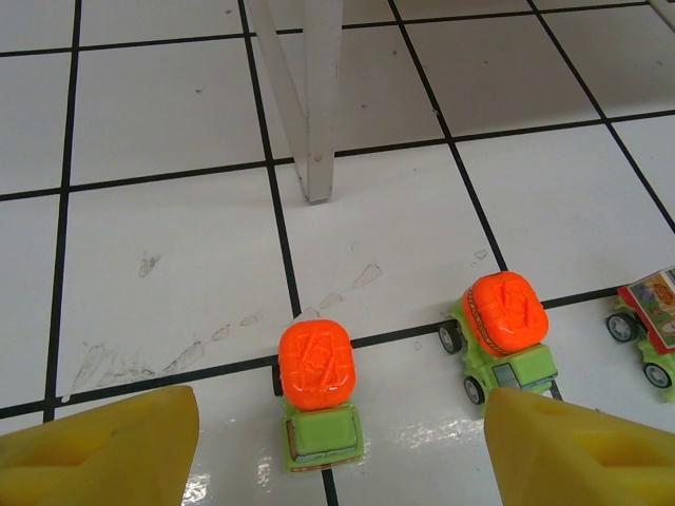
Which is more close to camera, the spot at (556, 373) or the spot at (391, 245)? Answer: The spot at (556, 373).
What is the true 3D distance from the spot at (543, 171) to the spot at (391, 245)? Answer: 9.9 centimetres.
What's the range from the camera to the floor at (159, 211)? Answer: 19.9 centimetres.
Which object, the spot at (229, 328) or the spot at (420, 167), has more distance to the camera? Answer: The spot at (420, 167).
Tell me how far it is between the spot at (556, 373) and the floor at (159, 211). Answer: 18.3 centimetres.
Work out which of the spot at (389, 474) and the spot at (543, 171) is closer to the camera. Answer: The spot at (389, 474).
